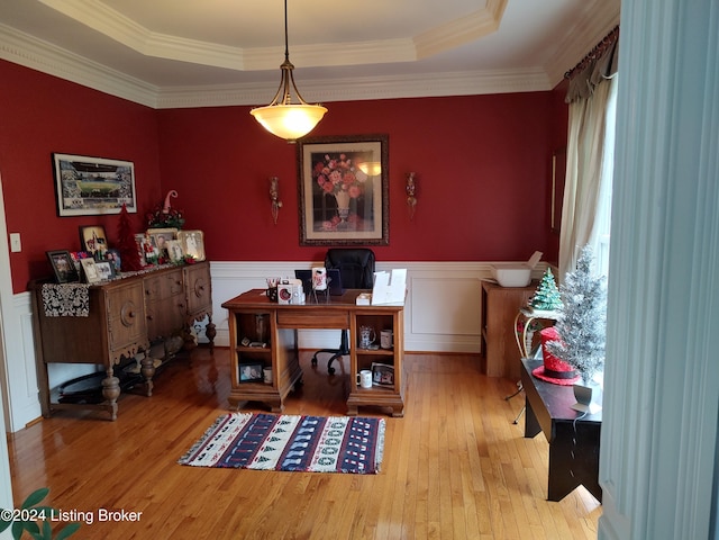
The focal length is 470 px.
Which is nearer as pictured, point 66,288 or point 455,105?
point 66,288

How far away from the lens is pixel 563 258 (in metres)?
3.54

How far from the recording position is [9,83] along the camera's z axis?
3279 mm

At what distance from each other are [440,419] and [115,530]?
211 centimetres

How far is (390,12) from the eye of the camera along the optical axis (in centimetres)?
347

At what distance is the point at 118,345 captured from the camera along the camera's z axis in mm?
3506

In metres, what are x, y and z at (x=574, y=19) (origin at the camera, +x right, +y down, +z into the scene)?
(1.46, -1.70, 3.20)

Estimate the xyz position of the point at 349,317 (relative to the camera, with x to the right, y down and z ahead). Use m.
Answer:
(-0.07, 0.34, 3.36)

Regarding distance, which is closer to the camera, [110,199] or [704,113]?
[704,113]

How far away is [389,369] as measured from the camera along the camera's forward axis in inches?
137

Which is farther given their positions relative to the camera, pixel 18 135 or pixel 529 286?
pixel 529 286

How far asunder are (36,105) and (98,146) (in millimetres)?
662

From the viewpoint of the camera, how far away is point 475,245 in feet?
15.6

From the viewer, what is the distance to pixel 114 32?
3.42m

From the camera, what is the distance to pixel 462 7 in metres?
3.38

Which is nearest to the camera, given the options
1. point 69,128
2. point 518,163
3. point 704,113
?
point 704,113

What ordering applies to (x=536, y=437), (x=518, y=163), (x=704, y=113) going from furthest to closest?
(x=518, y=163) → (x=536, y=437) → (x=704, y=113)

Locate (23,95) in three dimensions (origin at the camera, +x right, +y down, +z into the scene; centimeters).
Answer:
(-242, -126, 338)

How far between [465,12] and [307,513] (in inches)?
137

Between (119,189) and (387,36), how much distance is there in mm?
2766

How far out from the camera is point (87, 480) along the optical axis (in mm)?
2693

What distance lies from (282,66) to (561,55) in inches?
91.6

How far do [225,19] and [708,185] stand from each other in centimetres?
368
